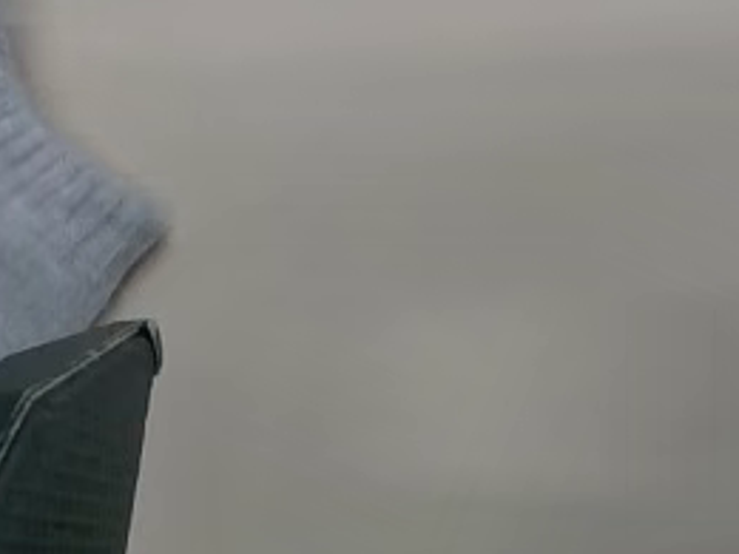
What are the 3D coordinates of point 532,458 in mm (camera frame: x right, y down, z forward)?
(20, 23, 139)

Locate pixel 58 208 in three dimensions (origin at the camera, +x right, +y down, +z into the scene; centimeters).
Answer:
(-4.5, -1.0, 16.5)

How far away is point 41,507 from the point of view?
0.074 m

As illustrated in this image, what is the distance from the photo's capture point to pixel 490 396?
0.470 ft

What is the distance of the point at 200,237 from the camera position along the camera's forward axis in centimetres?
16.2

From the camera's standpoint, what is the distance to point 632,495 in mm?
134

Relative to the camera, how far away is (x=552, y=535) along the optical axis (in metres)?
0.136

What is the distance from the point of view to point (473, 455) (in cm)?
14.1

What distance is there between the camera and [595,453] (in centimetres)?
13.7

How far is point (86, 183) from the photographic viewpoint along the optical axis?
16.5 cm

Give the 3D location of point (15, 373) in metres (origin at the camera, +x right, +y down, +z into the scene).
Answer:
(-0.026, 0.007, 0.084)

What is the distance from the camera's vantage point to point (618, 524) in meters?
0.134
